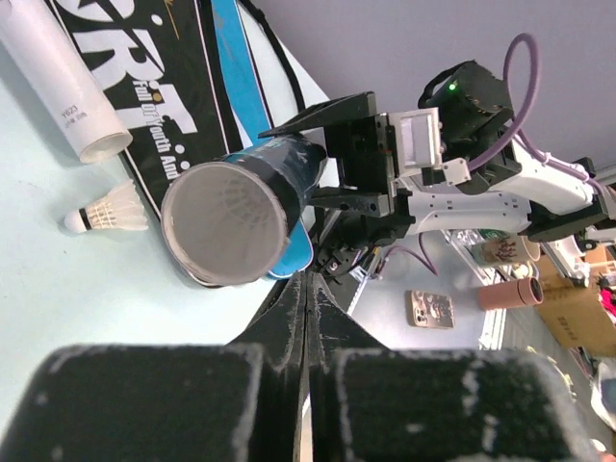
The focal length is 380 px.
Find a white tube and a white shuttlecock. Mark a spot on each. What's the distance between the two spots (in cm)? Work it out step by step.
White tube: at (33, 38), depth ≈ 42.0 cm
White shuttlecock: at (120, 211), depth ≈ 44.1 cm
Offset in the image plane ≈ 21.3 cm
Depth offset = 44.1 − 42.0 = 2.1 cm
Straight-line distance = √(offset in the image plane² + depth offset²) = √(21.3² + 2.1²) = 21.4 cm
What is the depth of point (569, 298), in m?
2.916
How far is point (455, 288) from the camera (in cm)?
90.7
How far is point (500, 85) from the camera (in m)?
0.360
